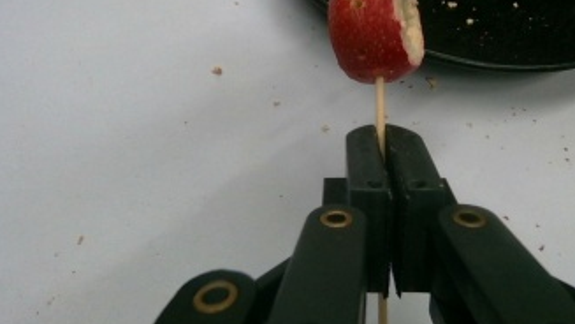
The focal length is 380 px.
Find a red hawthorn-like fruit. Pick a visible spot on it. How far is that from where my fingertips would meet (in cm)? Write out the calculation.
Where the fingertips would meet: at (376, 157), depth ≈ 11.2 cm
Red hawthorn-like fruit: at (375, 34), depth ≈ 8.9 cm
Forward = object depth − fingertip depth = 8.9 − 11.2 = -2.3 cm
Right of the fingertips ≈ -0.2 cm
Down from the fingertips ≈ -3.0 cm
Distance = √(forward² + right² + down²) = √((-2.3)² + (-0.2)² + (-3.0)²) = 3.8 cm
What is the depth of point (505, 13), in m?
0.20
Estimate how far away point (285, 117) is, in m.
0.16
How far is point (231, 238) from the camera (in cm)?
12.9
